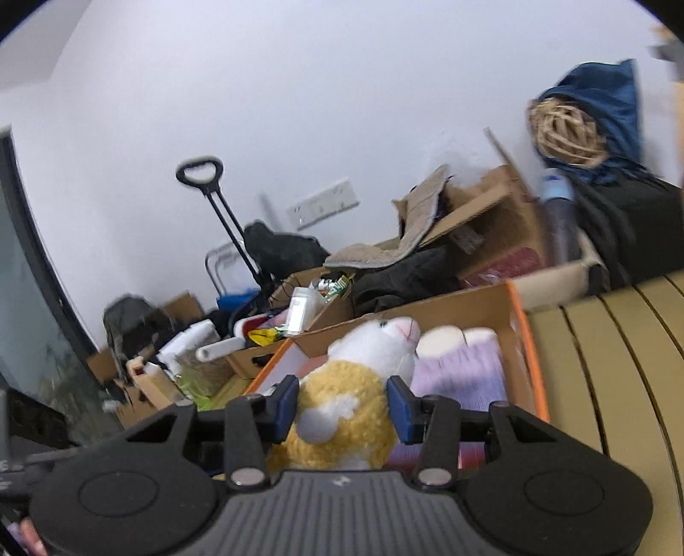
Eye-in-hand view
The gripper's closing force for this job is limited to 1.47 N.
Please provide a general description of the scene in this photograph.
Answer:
The photograph shows a cluttered indoor area in which a black gripper is positioned in the foreground before an open container. Assorted cardboard, bags and other household items are piled behind it against a plain white wall. A slatted, tan-coloured surface extends along the right side.
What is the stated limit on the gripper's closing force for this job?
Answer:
The closing force is limited to 1.47 N.
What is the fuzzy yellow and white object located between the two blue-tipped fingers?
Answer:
It is a plush toy.
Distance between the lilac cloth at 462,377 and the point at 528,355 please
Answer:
I'd say 7.6 centimeters.
